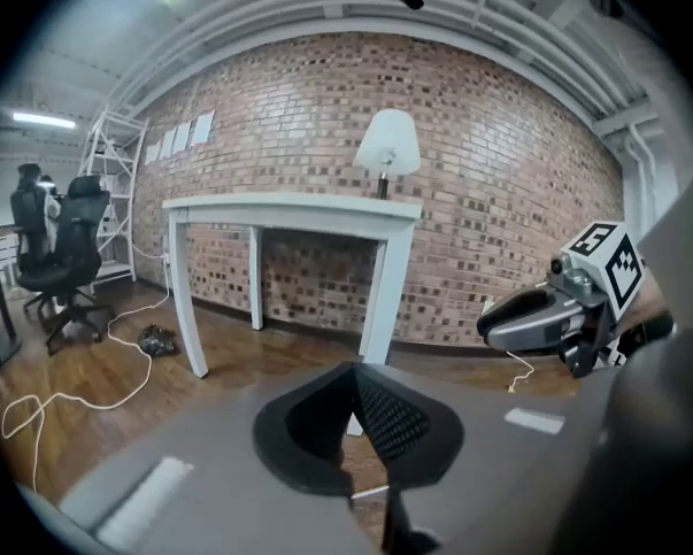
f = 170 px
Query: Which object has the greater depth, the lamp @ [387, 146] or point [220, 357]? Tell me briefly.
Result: For the lamp @ [387, 146] versus point [220, 357], the deeper object is point [220, 357].
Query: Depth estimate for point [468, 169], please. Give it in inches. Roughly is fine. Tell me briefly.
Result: In camera coordinates, point [468, 169] has a depth of 31 inches.
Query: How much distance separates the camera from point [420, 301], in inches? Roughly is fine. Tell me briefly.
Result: The depth of point [420, 301] is 38 inches.
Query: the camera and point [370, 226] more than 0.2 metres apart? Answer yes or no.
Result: Yes
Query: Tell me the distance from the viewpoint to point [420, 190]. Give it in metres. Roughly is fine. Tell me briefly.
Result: Point [420, 190] lies at roughly 0.85 metres from the camera.
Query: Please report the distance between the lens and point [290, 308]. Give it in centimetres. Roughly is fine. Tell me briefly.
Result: The range from the camera to point [290, 308] is 109 centimetres.
